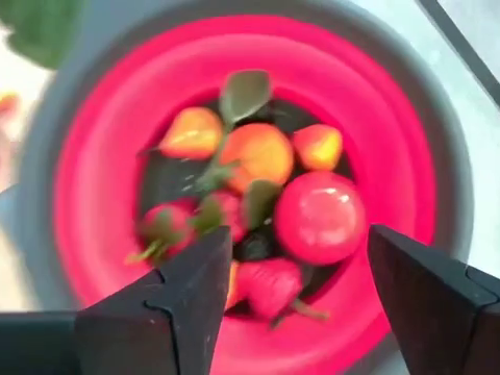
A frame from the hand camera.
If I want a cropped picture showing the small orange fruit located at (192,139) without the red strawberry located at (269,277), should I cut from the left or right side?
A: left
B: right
B
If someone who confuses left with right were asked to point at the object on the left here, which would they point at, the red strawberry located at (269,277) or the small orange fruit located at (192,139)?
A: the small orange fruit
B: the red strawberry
B
